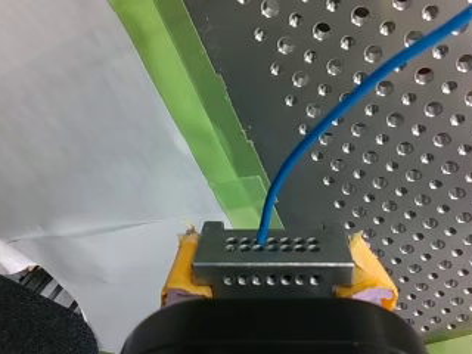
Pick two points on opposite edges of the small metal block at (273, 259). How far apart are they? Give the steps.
Real span ~ 3.9 cm
Endpoints: (195, 259), (351, 259)
Span in pixels = 351 - 195 = 156 px
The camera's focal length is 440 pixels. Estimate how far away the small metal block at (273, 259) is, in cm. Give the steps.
Depth = focal length * real span / span in pixels = 440 * 3.9 / 156 = 11.0 cm
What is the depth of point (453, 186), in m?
0.266
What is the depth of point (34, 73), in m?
0.292
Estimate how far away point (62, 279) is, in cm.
48.5
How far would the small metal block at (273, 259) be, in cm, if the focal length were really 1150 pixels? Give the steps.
Depth = focal length * real span / span in pixels = 1150 * 3.9 / 156 = 28.8 cm
